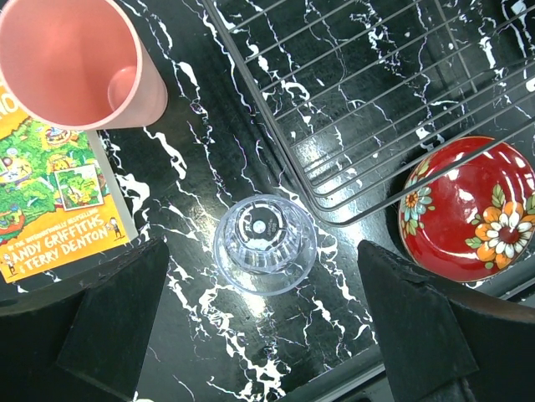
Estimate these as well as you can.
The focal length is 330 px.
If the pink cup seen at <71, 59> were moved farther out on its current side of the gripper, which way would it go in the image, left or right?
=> Left
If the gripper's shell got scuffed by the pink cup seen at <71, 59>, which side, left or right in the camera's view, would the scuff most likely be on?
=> Left
